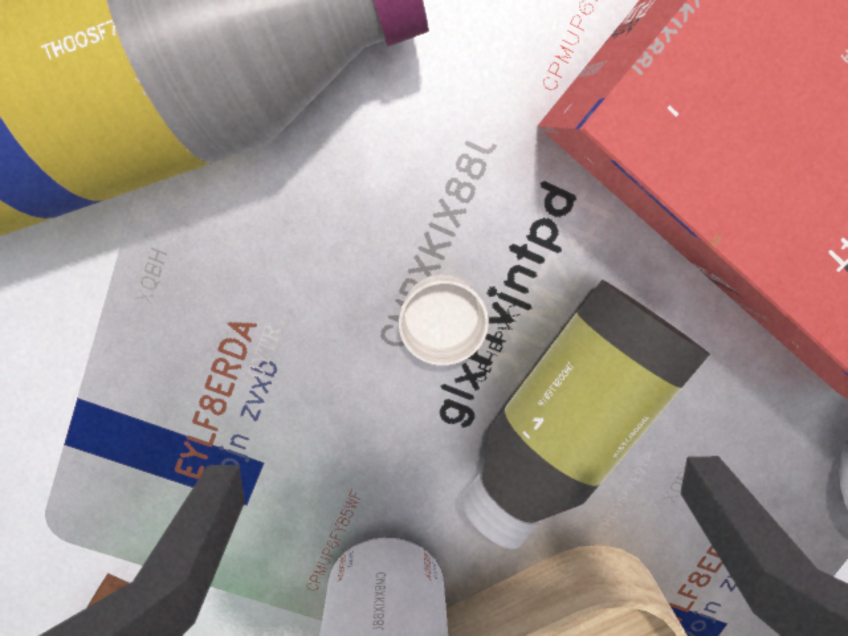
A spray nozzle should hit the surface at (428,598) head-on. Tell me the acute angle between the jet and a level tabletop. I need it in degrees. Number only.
0
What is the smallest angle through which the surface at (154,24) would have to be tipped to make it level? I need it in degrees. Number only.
8
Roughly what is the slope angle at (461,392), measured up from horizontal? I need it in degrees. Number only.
0
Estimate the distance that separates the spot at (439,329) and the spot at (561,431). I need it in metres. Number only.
0.061
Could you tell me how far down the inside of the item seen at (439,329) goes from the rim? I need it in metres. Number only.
0.012
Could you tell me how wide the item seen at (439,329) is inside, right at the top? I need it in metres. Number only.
0.031
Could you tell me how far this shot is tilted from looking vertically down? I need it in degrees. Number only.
19
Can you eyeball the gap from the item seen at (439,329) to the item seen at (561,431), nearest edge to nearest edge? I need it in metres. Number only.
0.023
